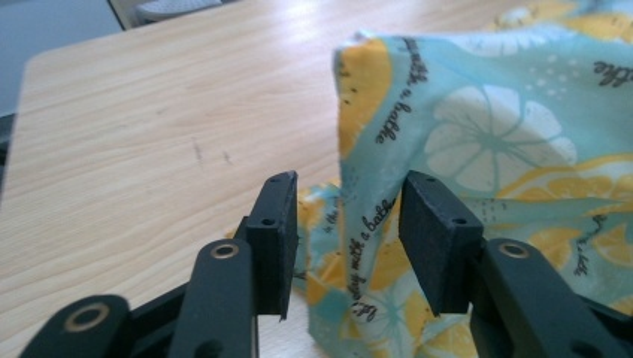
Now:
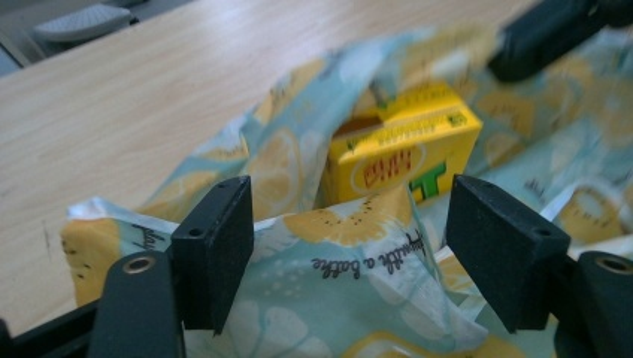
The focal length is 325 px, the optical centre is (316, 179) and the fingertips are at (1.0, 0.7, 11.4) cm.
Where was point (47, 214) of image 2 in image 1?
[196, 132]
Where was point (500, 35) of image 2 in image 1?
out of view
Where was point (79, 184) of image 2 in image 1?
[223, 113]
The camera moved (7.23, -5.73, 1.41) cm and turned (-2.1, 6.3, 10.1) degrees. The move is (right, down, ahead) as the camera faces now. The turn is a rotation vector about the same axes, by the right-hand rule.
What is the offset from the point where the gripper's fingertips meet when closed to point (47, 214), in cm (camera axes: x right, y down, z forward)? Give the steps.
Match in image 1: (196, 132)
Lens distortion: small
Without the rotation = (196, 132) rotated by (2.1, -6.3, -10.1) degrees = (145, 143)
Parallax in x = 145 − 47 = 98 px
Pixels from centre = 145 − 316 = -171 px
Depth = (focal length × move right − pixels from centre × move ahead) ÷ parallax = (325 × 7.23 − (-171) × 1.41) ÷ 98 = (2349.75 − (-241.11)) ÷ 98 = 2590.86 ÷ 98 = 26.4 cm
Right of the camera ≈ -22.2 cm
Down from the camera ≈ 2.9 cm
Offset = (right, down, depth) − fingertips = (-22.2, 2.9, 26.4) − (1.0, 0.7, 11.4) = (-23.2, 2.2, 15.0) cm
Is that point where the fingertips would close? no
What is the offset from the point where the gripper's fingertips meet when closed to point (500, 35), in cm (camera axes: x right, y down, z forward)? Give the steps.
Match in image 1: out of view, so can't triangulate
Depth by eye ≈ 13.7 cm
Right of the camera = (x − centre x) × depth ÷ focal length = (500 − 316) × 13.7 ÷ 325 = 7.8 cm
Down from the camera = (y − centre y) × depth ÷ focal length = (35 − 179) × 13.7 ÷ 325 = -6.1 cm
Offset = (right, down, depth) − fingertips = (7.8, -6.1, 13.7) − (1.0, 0.7, 11.4) = (6.8, -6.8, 2.3) cm
Is that point where the fingertips would close? no
